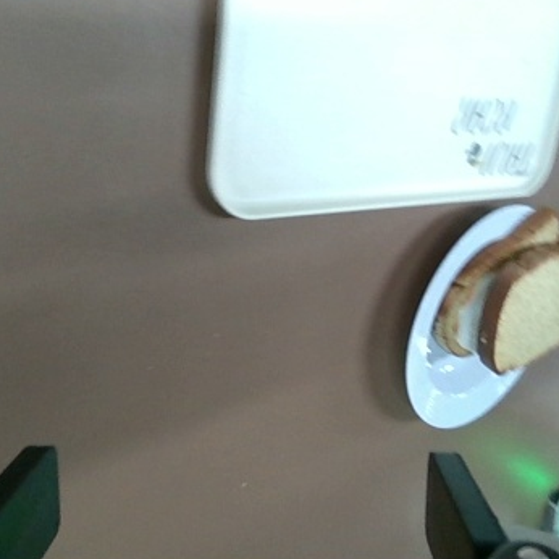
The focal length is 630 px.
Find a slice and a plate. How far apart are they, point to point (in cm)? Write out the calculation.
Slice: at (456, 328), depth ≈ 56.4 cm
Plate: at (451, 390), depth ≈ 59.9 cm
Offset across the image ≈ 6.4 cm
Depth offset = 59.9 - 56.4 = 3.5 cm
Distance = √(offset across the image² + depth offset²) = √(6.4² + 3.5²) = 7.3 cm
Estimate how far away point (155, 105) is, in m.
0.351
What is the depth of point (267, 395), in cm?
47.9
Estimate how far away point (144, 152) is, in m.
0.355
